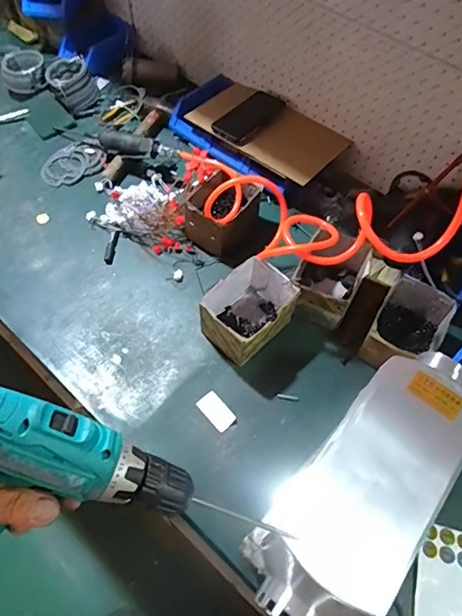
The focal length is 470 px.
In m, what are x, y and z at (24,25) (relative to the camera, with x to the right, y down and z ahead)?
(-0.562, -0.768, 1.272)

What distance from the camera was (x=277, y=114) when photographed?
40.86 inches

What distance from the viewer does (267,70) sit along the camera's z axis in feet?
3.419

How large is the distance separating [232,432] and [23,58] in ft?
3.461

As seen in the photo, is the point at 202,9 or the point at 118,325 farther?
the point at 202,9

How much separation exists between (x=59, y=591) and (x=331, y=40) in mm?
1481

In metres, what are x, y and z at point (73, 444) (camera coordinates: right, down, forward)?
(-0.111, 0.096, 0.329)

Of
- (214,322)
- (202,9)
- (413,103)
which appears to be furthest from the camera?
(202,9)

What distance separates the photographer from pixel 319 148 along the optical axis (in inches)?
37.99

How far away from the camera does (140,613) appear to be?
1259 millimetres

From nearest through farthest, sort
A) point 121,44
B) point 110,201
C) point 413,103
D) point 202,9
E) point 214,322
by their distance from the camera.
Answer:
point 214,322, point 413,103, point 110,201, point 202,9, point 121,44

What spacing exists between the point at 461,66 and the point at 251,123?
1.383ft

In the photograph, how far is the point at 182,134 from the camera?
3.667 feet

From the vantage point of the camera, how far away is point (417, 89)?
821mm

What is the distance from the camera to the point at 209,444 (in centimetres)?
74.1

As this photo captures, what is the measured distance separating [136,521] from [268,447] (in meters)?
0.839

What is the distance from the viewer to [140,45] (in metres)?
1.305

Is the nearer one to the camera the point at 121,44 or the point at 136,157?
the point at 136,157

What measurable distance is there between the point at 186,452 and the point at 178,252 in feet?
1.301

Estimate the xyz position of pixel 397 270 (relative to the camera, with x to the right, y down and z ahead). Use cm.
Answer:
(31.8, -7.2, 89.6)

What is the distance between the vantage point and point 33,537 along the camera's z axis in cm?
133.9

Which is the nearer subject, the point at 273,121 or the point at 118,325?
the point at 118,325

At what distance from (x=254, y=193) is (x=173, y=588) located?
1.108 metres
